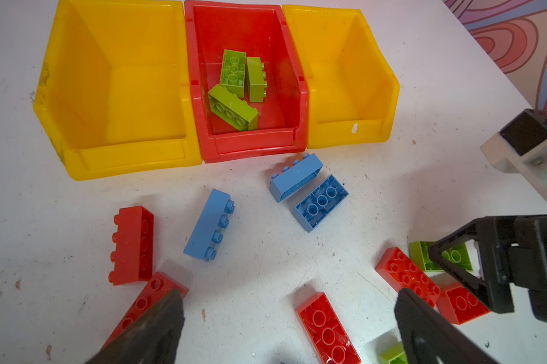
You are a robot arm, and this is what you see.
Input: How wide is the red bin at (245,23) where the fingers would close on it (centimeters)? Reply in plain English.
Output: The red bin at (245,23) measures 12.0cm across.
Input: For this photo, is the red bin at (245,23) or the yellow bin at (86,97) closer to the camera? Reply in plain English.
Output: Out of the red bin at (245,23) and the yellow bin at (86,97), closest to the camera is the yellow bin.
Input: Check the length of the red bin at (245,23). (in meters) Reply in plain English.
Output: The longest visible dimension of the red bin at (245,23) is 0.184m.
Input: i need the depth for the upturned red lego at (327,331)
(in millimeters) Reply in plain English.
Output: The camera sees the upturned red lego at (327,331) at a depth of 208mm.
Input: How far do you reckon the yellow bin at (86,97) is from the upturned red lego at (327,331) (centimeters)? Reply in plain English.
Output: The straight-line distance between the yellow bin at (86,97) and the upturned red lego at (327,331) is 33.6cm.
